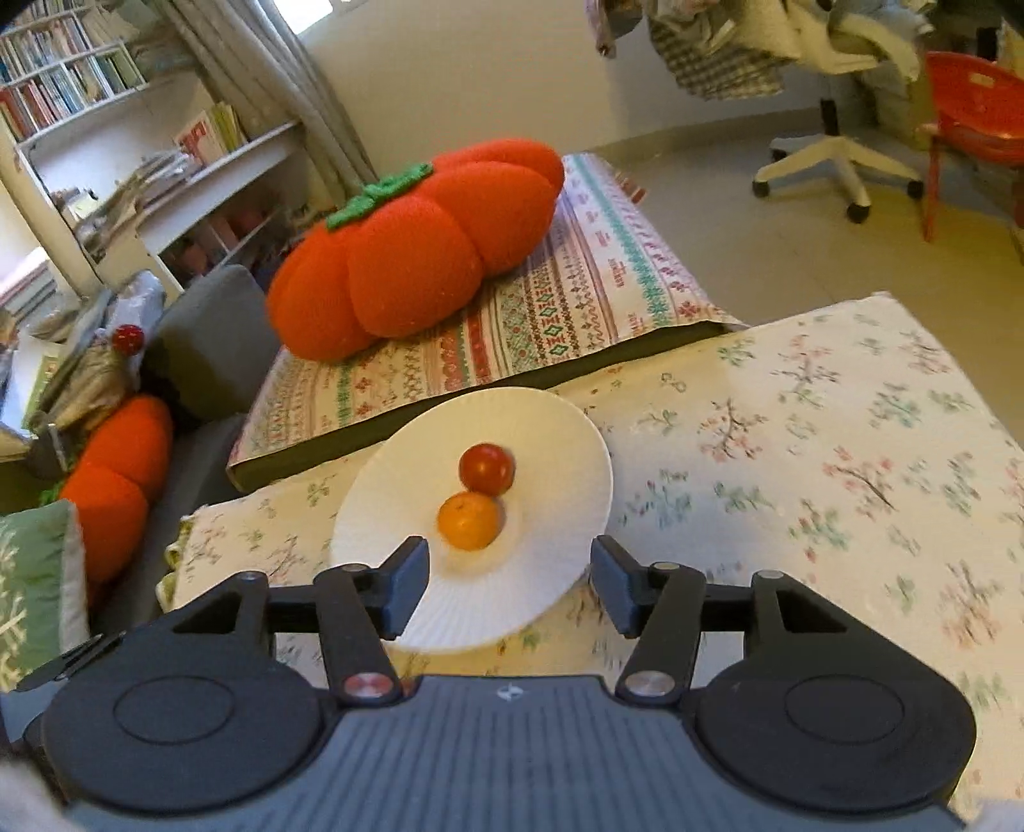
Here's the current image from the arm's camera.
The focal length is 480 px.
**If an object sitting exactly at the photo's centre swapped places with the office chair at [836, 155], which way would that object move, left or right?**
right

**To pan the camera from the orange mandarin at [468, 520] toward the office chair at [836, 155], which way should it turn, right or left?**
right

